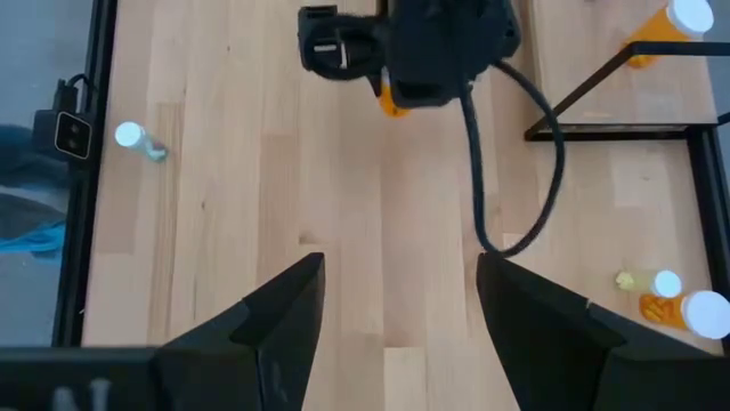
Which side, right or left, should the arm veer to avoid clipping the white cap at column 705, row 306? left
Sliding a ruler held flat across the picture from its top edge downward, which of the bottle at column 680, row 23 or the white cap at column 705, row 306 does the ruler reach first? the bottle
